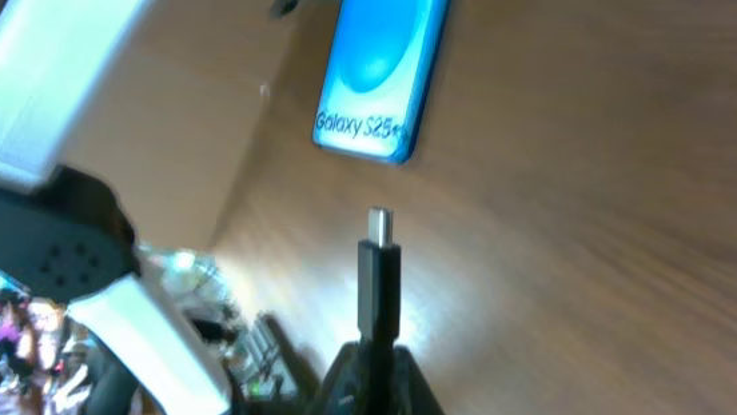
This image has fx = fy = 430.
the surface at (275, 52) or the surface at (131, 344) farther away = The surface at (275, 52)
the surface at (67, 43) or the surface at (152, 150) farther away = The surface at (152, 150)
the surface at (48, 118) or the surface at (474, 62) farther away = The surface at (474, 62)
the surface at (119, 170) depth = 85.4 centimetres
est. distance the surface at (48, 118) to the surface at (152, 150) = 64.2 centimetres
real distance the surface at (275, 52) to the surface at (131, 344) = 70.7 centimetres
